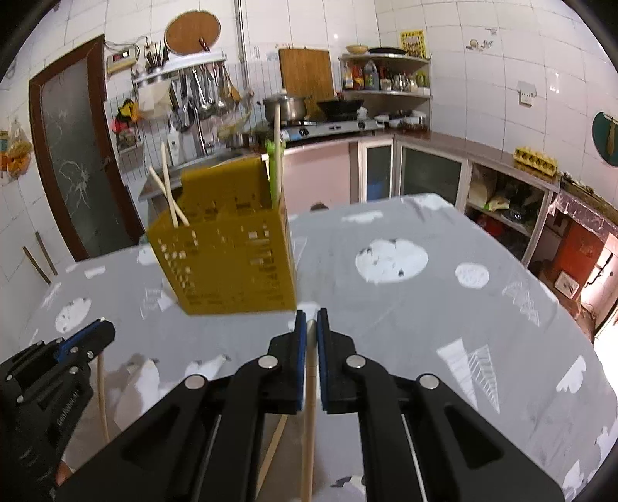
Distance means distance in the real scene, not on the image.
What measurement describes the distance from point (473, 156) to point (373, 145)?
62.8cm

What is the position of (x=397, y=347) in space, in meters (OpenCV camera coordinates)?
(0.092, 0.098, 0.223)

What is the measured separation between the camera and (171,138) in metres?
1.149

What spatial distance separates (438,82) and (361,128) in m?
0.927

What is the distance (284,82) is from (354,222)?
4.948ft

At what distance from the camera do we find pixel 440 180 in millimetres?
1251

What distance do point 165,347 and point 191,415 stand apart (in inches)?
9.80

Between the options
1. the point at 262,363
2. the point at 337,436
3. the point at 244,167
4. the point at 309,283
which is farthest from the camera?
the point at 309,283

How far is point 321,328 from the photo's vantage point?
4.17 inches

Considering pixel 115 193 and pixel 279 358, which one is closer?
pixel 279 358

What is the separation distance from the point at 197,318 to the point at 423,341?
0.274m

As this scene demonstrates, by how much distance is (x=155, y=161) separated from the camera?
3.946 ft

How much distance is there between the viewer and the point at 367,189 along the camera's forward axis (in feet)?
4.944

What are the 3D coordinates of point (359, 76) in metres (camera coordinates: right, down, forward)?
(0.409, -1.448, 1.518)

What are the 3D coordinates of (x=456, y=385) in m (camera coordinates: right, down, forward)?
(0.142, 0.128, 0.172)

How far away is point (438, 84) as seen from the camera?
1342mm

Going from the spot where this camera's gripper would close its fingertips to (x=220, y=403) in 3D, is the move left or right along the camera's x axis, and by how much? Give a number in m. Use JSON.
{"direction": "left", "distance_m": 0.030}

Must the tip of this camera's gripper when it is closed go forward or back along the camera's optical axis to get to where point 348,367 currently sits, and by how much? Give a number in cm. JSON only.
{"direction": "back", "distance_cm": 5.3}

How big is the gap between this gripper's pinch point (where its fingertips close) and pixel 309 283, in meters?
0.185

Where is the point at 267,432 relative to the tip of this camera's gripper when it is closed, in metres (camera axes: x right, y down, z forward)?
(-0.038, 0.120, 0.034)

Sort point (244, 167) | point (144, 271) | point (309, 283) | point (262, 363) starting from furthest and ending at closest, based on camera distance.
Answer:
point (144, 271) > point (309, 283) > point (244, 167) > point (262, 363)

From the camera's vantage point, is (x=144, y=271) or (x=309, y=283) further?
(x=144, y=271)

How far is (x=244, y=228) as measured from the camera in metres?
0.219

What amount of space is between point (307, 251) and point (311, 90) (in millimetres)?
1659

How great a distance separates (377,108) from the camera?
179.9cm

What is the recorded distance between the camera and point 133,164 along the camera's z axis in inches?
44.31

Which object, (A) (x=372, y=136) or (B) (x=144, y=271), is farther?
(A) (x=372, y=136)
